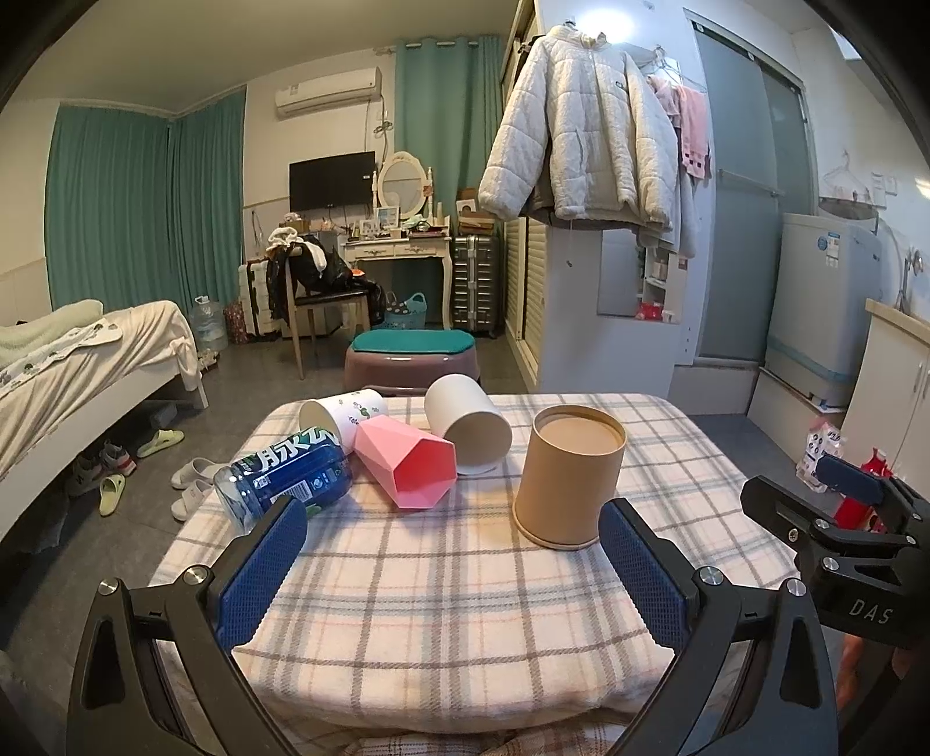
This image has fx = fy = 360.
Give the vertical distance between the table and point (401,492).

Its height is 2.7 cm.

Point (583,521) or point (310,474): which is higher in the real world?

Point (310,474) is higher.

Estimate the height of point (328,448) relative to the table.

It's 5.9 cm up.

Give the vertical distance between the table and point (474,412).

Its height is 6.7 cm.

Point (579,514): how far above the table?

Its height is 3.5 cm.

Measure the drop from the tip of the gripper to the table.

The drop is 13.1 cm.

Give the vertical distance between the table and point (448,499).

It's 0.0 cm up.

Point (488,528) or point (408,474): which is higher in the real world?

Point (408,474) is higher.

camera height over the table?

The camera is at 22.1 cm.

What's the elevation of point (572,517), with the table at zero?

It's 3.1 cm up.

